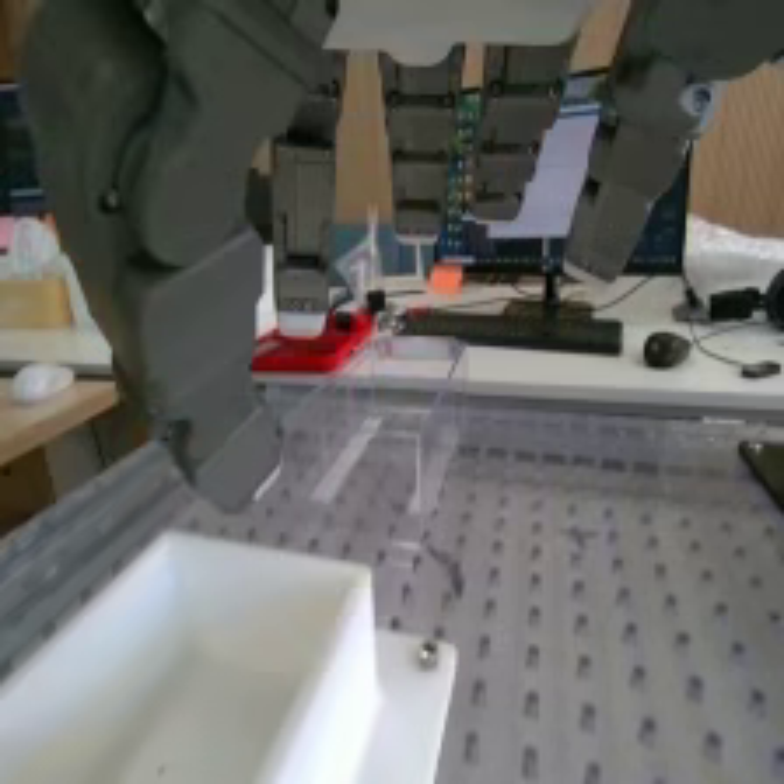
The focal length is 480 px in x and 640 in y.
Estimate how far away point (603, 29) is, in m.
2.319
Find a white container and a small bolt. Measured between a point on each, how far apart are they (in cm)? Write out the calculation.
White container: at (204, 659), depth: about 22.4 cm
Small bolt: at (428, 652), depth: about 23.7 cm
Offset in the image plane: about 10.6 cm
Depth offset = 23.7 - 22.4 = 1.3 cm
Distance = sqrt(offset in the image plane^2 + depth offset^2) = sqrt(10.6^2 + 1.3^2) = 10.7 cm
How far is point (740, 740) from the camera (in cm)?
19.8
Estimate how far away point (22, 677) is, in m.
0.161
